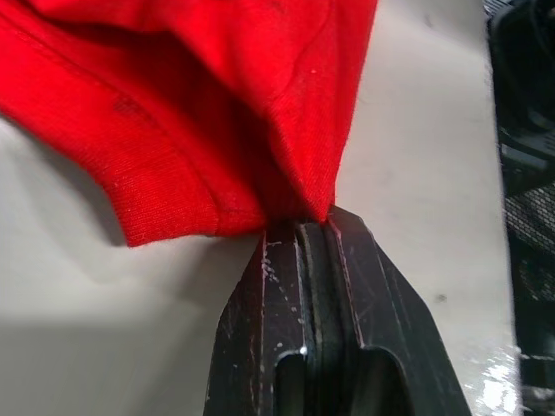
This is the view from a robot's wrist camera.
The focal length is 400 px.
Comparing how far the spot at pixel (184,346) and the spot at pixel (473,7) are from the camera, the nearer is the spot at pixel (184,346).
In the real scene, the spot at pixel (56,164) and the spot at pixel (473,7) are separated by 17 cm, point to point.
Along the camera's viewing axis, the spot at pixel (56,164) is 8 cm out.
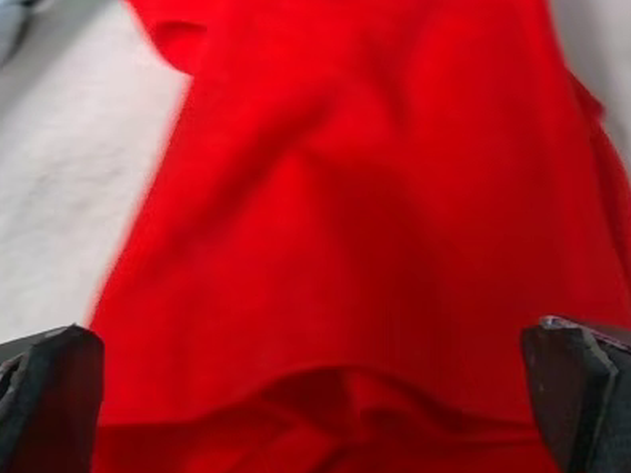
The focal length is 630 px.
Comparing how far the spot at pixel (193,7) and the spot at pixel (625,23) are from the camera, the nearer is the spot at pixel (625,23).
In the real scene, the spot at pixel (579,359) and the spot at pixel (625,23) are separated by 12 cm, point to point.
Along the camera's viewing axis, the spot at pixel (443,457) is 12 cm out.
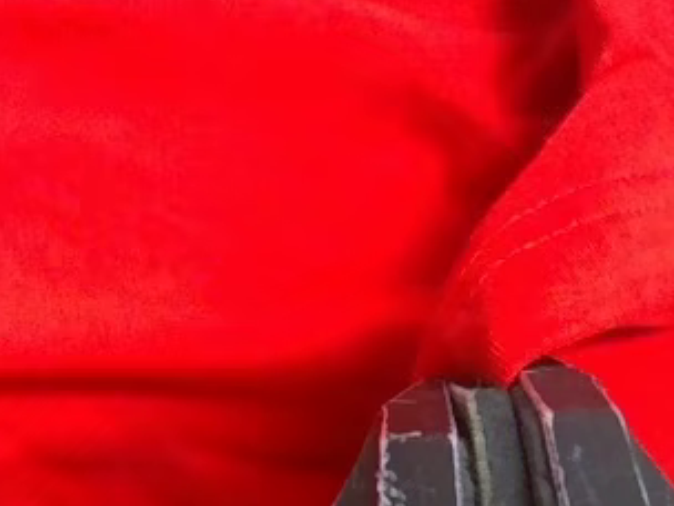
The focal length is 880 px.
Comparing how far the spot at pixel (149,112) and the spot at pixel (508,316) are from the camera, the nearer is the spot at pixel (508,316).
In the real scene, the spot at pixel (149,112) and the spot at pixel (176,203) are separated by 2 cm, point to point.
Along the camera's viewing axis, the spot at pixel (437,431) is 7 cm out.
